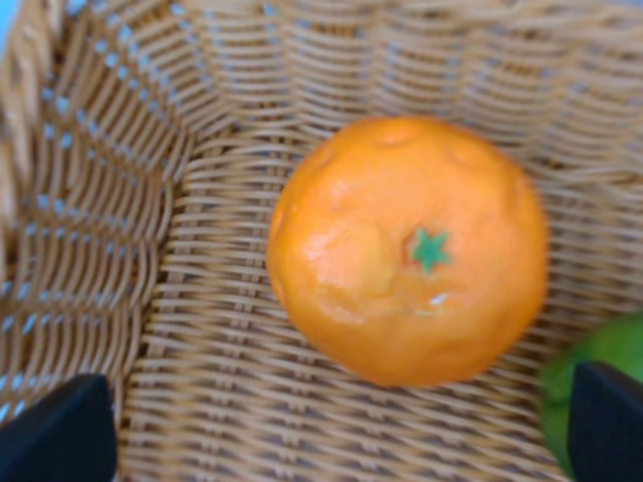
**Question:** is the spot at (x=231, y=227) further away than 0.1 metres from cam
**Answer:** yes

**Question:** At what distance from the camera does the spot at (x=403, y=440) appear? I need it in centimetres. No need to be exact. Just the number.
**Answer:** 21

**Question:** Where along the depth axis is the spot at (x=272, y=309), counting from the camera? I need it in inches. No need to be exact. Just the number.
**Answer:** 9

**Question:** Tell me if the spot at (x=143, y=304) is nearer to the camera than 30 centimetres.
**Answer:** yes

